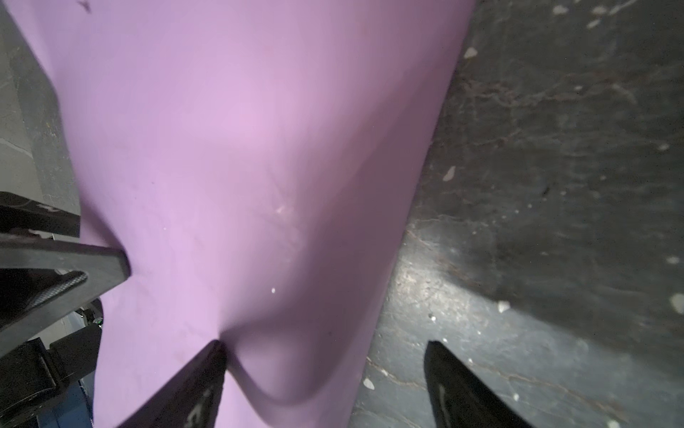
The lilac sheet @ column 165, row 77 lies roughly 10 centimetres from the fingertips.
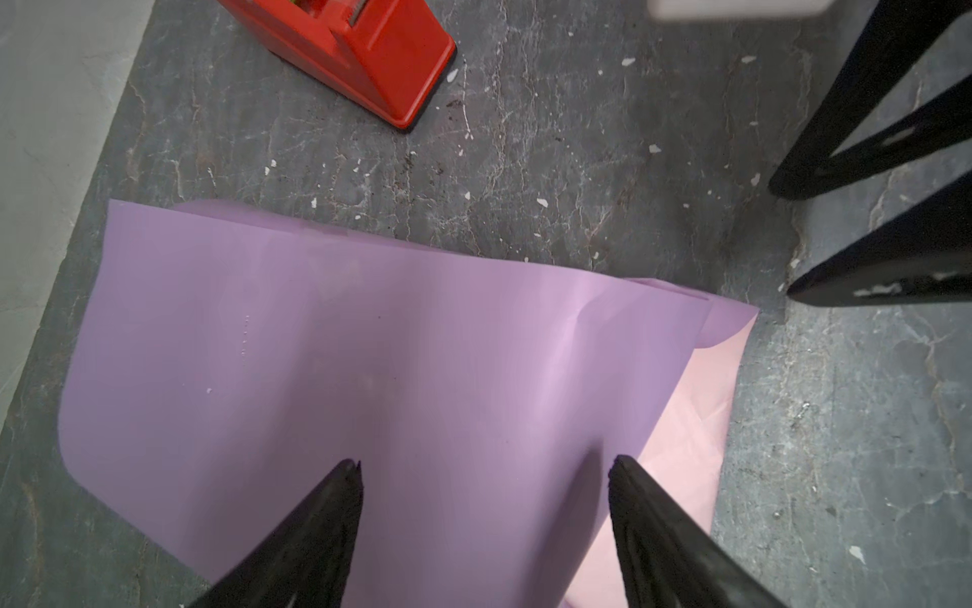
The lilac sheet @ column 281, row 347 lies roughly 9 centimetres from the fingertips.
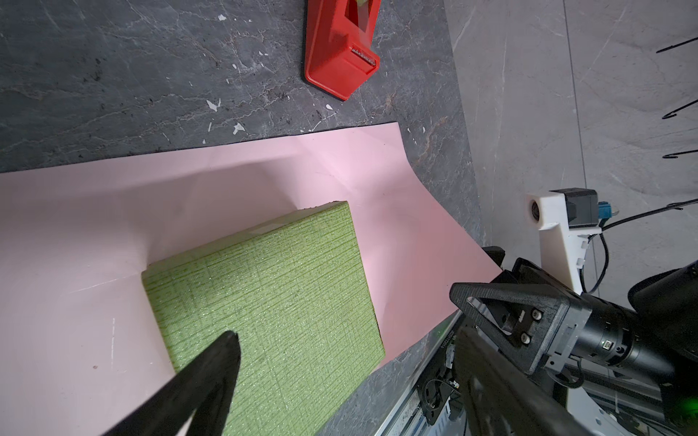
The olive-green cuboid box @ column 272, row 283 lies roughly 7 centimetres from the fingertips.
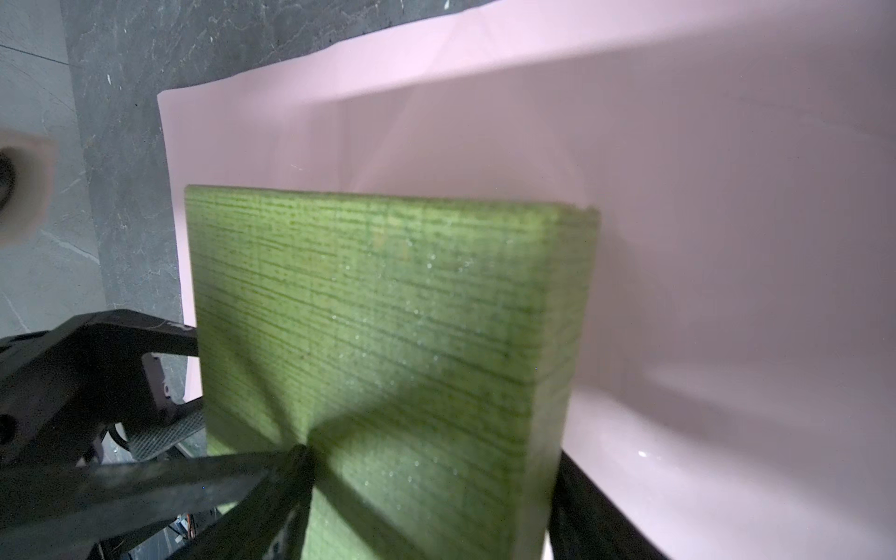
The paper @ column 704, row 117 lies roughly 13 centimetres from the fingertips.
